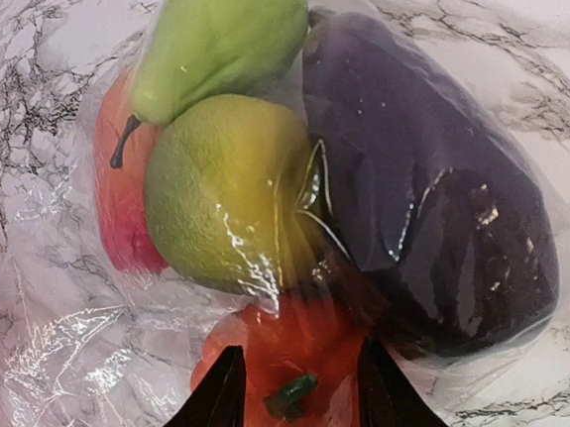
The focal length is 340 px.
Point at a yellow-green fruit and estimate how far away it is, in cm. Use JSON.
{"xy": [225, 174], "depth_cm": 9.0}
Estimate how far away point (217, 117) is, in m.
0.10
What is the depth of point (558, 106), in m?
0.14
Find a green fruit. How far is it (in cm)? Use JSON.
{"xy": [232, 28], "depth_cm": 11.0}
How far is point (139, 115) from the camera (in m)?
0.11
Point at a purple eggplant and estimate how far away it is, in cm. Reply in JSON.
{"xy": [438, 216], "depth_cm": 7.9}
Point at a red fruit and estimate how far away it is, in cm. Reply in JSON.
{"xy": [119, 188], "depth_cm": 12.7}
